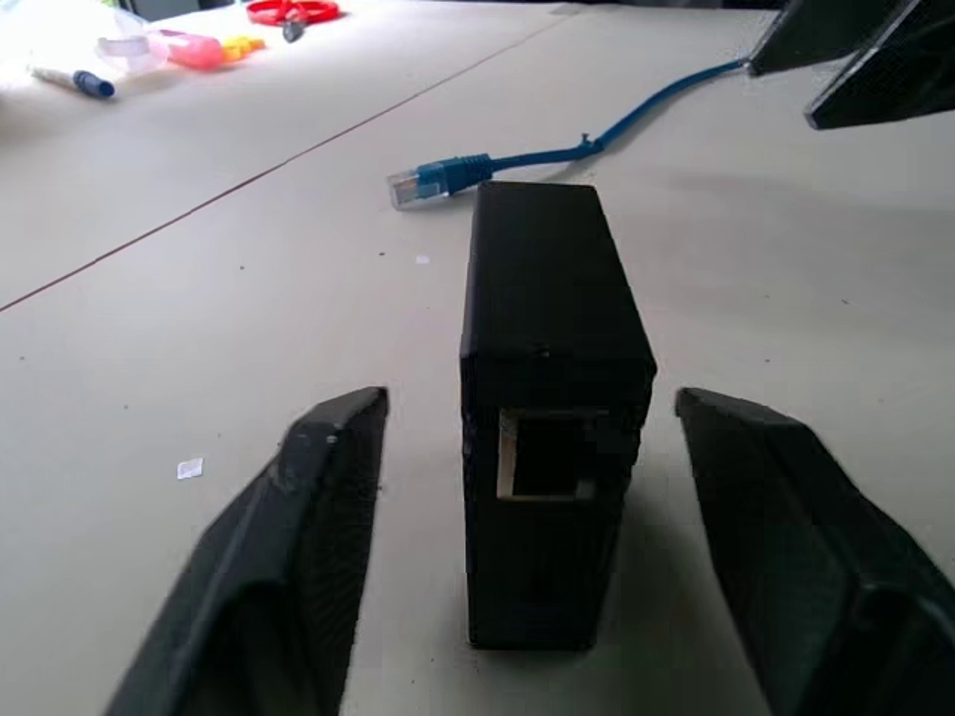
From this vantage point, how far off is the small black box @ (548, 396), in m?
That's 0.076 metres.
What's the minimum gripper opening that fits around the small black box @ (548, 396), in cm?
I'd say 2.4 centimetres.
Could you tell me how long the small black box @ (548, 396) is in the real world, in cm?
Somewhere around 8.6 centimetres.
